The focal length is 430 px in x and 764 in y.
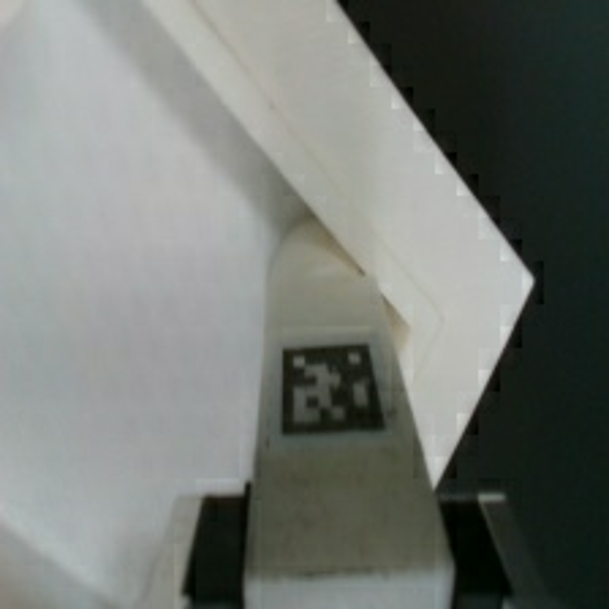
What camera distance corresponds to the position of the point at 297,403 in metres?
0.082

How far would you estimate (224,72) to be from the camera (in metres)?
0.109

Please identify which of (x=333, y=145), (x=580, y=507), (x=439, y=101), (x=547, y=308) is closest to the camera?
(x=333, y=145)

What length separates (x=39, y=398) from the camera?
0.504ft

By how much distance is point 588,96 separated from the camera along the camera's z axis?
0.486 feet

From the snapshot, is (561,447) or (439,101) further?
(561,447)

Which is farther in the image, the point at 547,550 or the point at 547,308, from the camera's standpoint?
the point at 547,550

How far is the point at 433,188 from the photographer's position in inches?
4.75

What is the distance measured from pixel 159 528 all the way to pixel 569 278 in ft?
0.547

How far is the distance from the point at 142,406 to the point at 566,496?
176 millimetres

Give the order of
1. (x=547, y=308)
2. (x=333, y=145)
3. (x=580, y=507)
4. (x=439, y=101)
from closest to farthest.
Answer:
(x=333, y=145)
(x=439, y=101)
(x=547, y=308)
(x=580, y=507)

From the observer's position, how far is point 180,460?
0.163m

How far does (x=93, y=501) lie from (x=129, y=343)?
41 millimetres

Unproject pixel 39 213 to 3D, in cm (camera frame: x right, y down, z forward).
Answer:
(-8.7, -1.6, 14.0)

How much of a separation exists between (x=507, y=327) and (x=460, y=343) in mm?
15

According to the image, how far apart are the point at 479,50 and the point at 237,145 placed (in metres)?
0.081

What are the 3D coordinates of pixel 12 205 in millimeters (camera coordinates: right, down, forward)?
(-96, -17, 139)

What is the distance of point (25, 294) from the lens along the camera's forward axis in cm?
14.5

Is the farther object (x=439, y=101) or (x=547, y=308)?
(x=547, y=308)

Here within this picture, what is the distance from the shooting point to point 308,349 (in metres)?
0.091

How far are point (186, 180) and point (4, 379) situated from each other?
0.078m

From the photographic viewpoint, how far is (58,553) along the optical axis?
16.8 centimetres

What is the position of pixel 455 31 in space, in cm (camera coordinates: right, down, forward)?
(4.7, -4.9, 13.9)
